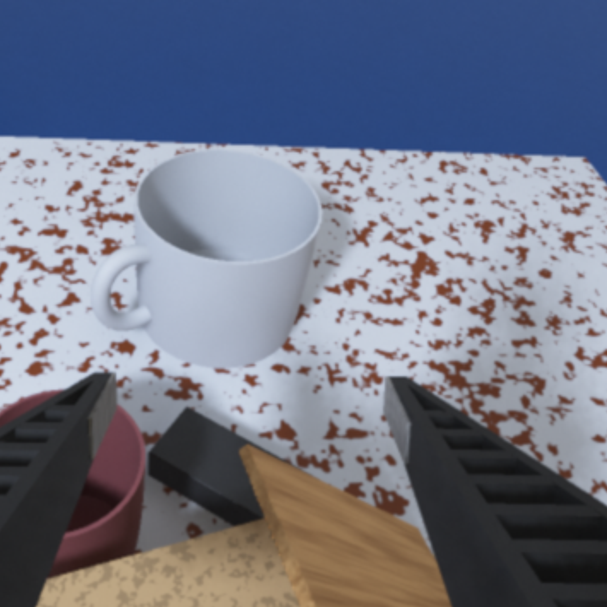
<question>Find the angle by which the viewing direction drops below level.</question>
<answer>roughly 44°</answer>
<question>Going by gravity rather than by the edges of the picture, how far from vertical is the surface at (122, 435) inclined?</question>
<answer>roughly 1°</answer>
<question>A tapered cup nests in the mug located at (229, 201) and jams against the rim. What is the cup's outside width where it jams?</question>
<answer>roughly 3.7 inches</answer>
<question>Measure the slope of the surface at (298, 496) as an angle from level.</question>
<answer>roughly 48°</answer>
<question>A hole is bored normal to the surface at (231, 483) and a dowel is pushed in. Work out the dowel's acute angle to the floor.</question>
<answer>roughly 90°</answer>
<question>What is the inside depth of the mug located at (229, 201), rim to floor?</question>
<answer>roughly 2.8 inches</answer>
